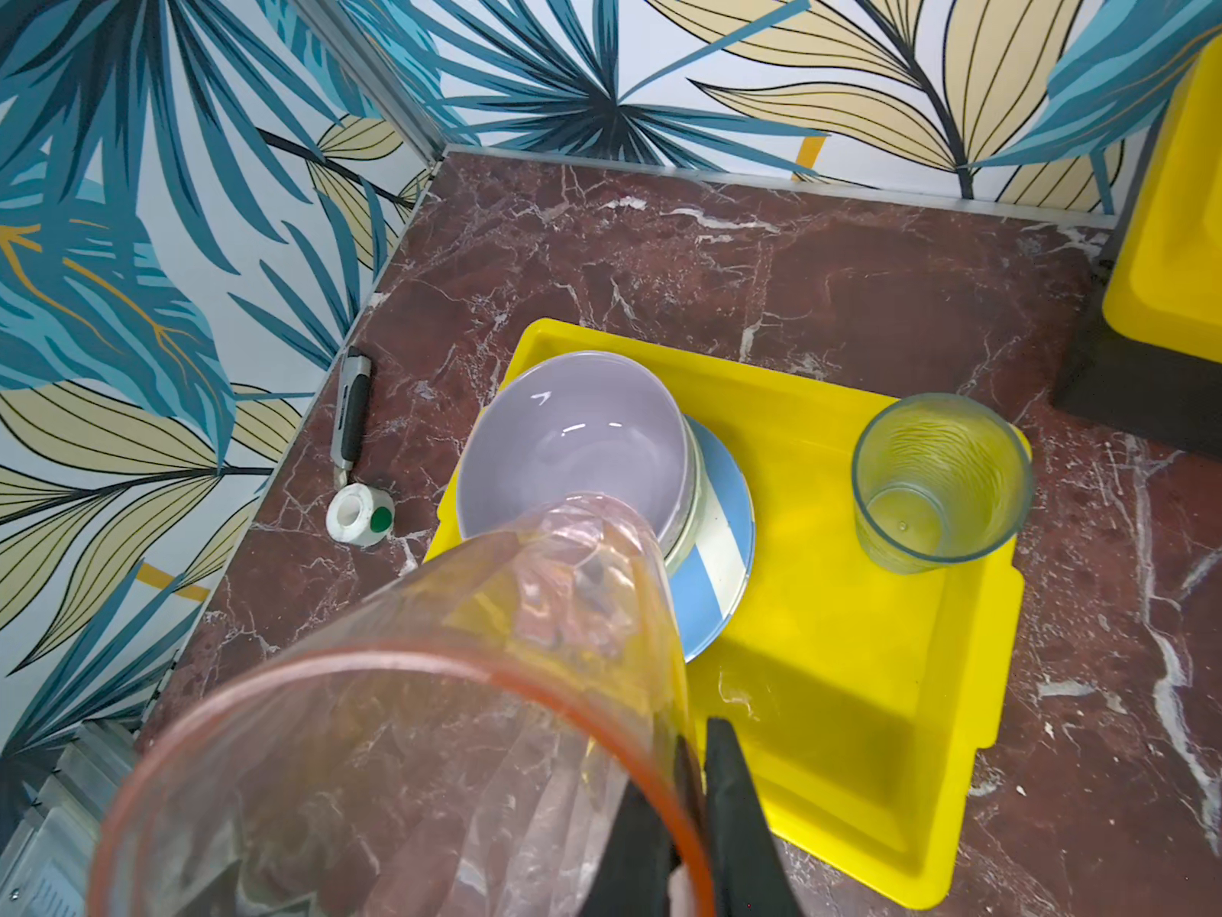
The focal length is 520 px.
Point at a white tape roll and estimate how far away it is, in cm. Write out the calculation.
Location: (360, 516)
Opposite edges: (328, 507), (392, 523)
Apparent span = sqrt((392 - 328)^2 + (523 - 507)^2) = 66 px
True span: about 6.3 cm
Distance = focal length * true span / apparent span = 520 * 6.3 / 66 = 49.6 cm
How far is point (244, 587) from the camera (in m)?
0.539
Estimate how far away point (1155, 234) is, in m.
0.259
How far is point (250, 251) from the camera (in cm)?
56.3
